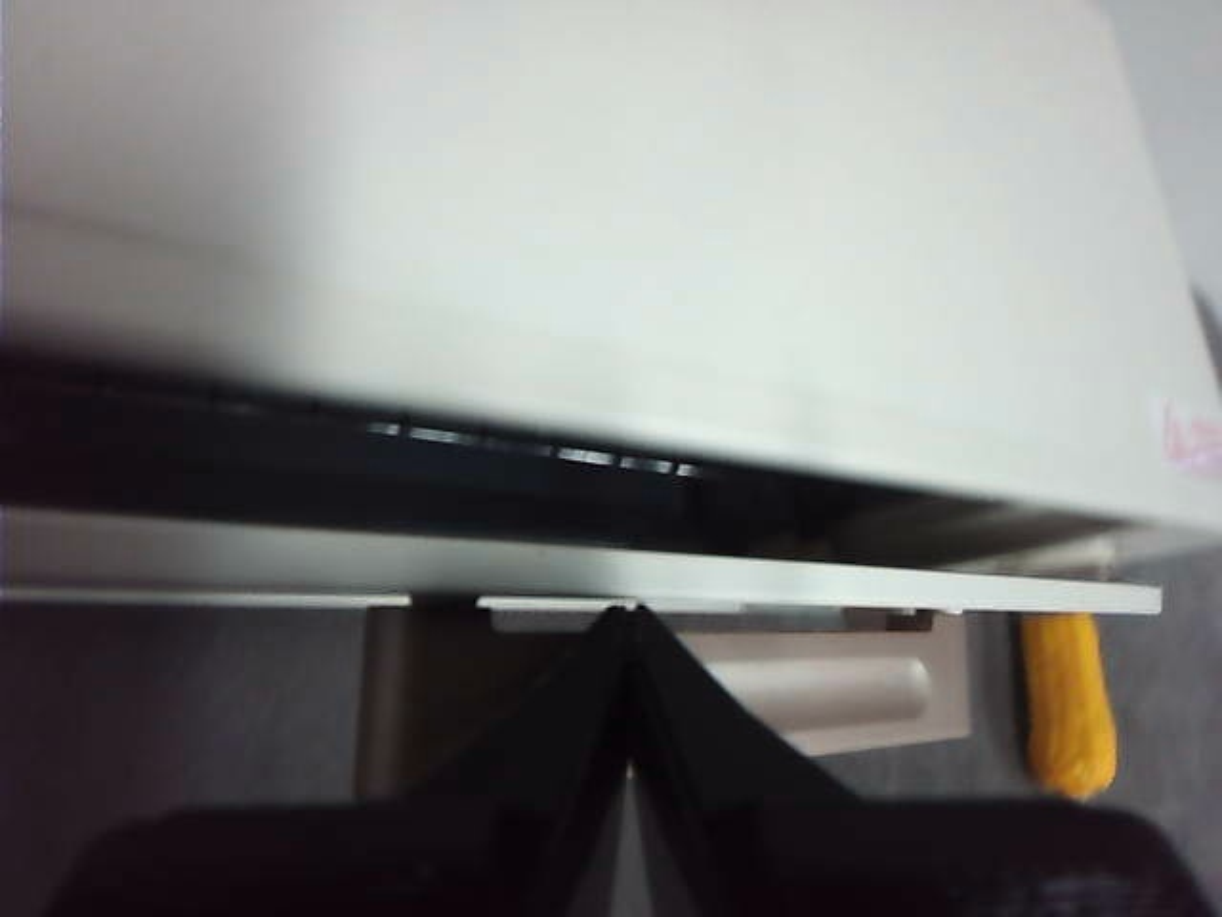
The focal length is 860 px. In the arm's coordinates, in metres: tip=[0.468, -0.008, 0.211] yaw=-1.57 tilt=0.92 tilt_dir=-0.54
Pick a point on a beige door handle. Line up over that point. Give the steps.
Beige door handle: pixel (804, 686)
Where the gripper would land: (275, 756)
Error right in the image ≈ 0.057 m
Error up in the image ≈ 0.004 m
Image right, in the arm's axes = (cos(yaw), sin(yaw)) = (cos(-1.57), sin(-1.57)) = (0.001, -1.000)
Image up, in the arm's axes = (-sin(yaw), cos(yaw)) = (1.000, 0.001)
Move = error right · image right + error up · image up = 0.057 · (0.001, -1.000) + 0.004 · (1.000, 0.001) = (0.004, -0.057) m
Target = tip + move = (0.468, -0.008) + (0.004, -0.057) = (0.472, -0.065) m
Length of the move = √(0.004² + (-0.057)²) = 0.057 m
Lined up before the move (within 0.02 m)? 0.057 ≥ 0.02, so no
